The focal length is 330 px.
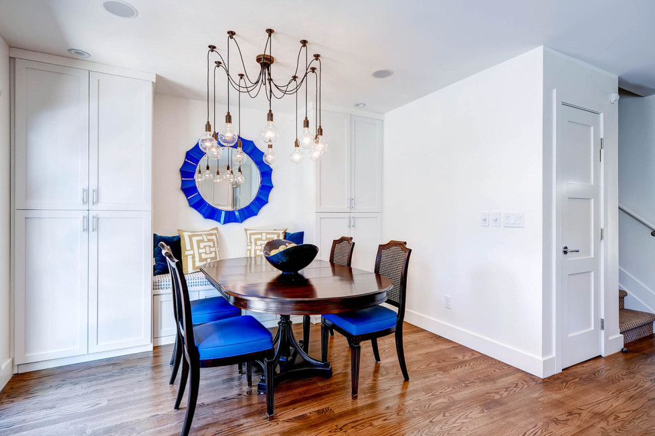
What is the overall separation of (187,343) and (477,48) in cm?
281

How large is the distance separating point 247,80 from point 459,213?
2344 mm

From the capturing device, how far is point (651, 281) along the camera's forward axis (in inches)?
136

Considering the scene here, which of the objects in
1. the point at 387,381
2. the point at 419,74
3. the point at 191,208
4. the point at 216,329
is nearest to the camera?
the point at 216,329

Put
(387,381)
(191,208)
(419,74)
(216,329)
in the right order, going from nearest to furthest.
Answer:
(216,329) → (387,381) → (419,74) → (191,208)

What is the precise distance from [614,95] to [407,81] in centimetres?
175

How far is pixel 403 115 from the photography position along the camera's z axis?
391cm

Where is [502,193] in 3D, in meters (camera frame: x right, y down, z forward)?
(1.45, -0.20, 2.79)

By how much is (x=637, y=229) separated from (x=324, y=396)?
370cm

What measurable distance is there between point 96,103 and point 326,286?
2.47 m

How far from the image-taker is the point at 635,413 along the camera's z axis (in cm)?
202

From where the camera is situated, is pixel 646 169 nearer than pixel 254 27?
No

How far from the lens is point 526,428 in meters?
1.87

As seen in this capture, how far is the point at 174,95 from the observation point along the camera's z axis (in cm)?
357

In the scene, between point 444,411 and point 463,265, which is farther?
point 463,265

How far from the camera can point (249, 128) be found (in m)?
4.01

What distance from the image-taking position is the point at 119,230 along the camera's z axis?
2841 millimetres

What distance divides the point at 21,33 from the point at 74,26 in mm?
429

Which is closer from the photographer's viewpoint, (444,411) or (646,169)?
(444,411)

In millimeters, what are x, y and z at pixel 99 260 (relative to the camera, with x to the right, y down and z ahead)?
(-1900, 355, 2770)

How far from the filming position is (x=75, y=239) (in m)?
2.69

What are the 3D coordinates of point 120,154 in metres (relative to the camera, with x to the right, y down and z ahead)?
(-1.77, -0.54, 2.85)

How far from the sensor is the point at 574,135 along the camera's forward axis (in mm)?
2706
